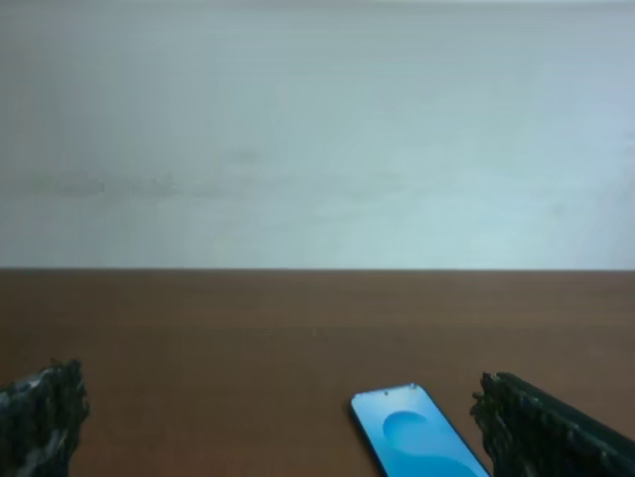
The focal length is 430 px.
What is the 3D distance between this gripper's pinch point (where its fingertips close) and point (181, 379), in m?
0.357

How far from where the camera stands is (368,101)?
1.864 ft

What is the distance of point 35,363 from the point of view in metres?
0.420

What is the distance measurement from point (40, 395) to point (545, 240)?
701 millimetres

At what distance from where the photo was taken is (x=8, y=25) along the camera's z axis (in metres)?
0.499

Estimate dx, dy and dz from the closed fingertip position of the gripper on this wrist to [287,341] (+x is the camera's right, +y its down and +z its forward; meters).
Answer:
(-0.027, 0.080, 0.384)

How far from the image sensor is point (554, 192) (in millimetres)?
634

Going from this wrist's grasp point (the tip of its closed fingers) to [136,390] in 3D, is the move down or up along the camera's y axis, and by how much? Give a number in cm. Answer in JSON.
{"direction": "down", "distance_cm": 11.0}

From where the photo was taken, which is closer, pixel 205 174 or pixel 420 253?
pixel 205 174

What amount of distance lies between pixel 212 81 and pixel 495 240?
46.1 centimetres

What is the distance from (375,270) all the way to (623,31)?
0.437m

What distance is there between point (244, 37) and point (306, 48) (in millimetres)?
78

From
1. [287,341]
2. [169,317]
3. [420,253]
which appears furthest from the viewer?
[420,253]

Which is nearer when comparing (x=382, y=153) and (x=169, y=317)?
(x=169, y=317)

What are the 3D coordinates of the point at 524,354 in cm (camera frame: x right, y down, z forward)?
(22.3, 12.6, 47.9)

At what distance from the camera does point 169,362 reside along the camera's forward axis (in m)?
0.434

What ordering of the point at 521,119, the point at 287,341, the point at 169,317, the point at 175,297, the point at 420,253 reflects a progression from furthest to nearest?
1. the point at 420,253
2. the point at 521,119
3. the point at 175,297
4. the point at 169,317
5. the point at 287,341

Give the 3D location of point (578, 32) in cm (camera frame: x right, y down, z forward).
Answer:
(32.5, -25.7, 55.5)

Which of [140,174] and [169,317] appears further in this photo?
[140,174]

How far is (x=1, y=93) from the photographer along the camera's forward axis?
0.526 m

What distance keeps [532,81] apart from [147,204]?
1.781ft

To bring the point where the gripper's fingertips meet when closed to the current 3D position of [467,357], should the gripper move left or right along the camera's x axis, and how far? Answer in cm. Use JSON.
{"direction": "right", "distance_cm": 16.6}

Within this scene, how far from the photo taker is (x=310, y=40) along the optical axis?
0.535m

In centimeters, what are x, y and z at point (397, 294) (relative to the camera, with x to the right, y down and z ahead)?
(10.6, 7.5, 58.6)

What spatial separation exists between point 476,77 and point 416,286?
0.286 m

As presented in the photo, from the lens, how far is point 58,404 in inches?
3.42

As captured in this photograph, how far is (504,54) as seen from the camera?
1.837 feet
